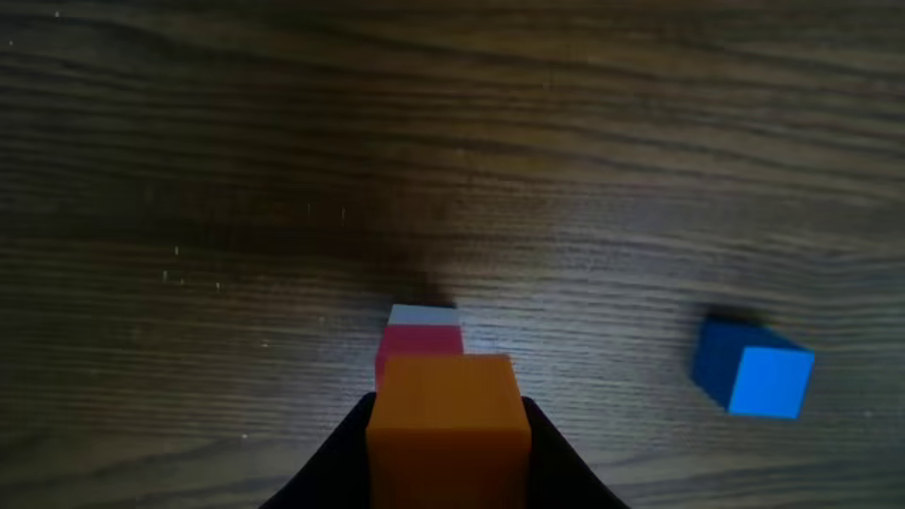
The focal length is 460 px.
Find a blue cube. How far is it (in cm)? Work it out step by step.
Position in the image: (752, 366)
Endpoints: (742, 414), (761, 327)
Size in the image = √((761 - 742)² + (414 - 327)²) = 89 px
Actual size ≈ 3.4 cm
Depth = focal length · actual size / size in the image = 460 · 3.4 / 89 = 17.6 cm
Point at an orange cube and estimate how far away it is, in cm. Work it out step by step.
Position in the image: (447, 426)
Endpoints: (366, 431), (529, 431)
Size in the image = 529 - 366 = 163 px
Actual size ≈ 2.8 cm
Depth = focal length · actual size / size in the image = 460 · 2.8 / 163 = 7.9 cm
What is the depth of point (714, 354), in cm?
17.6
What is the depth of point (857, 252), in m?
0.181
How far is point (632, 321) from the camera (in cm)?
18.4
